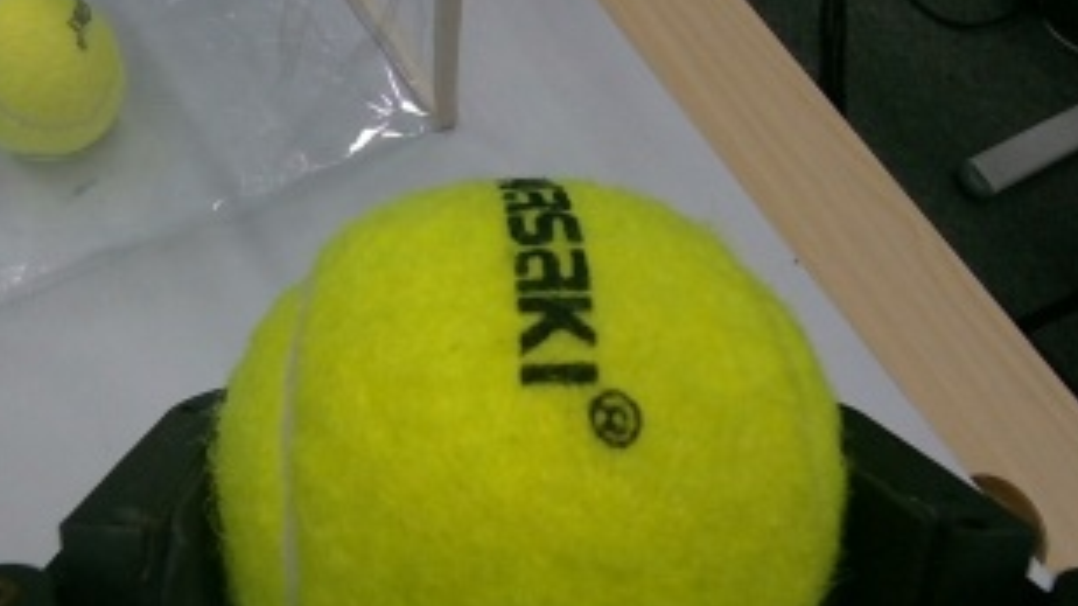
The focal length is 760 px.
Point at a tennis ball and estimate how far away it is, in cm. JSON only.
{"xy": [530, 474], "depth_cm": 6.0}
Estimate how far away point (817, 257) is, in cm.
36.8
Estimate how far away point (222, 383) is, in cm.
29.6
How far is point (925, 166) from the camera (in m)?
1.21
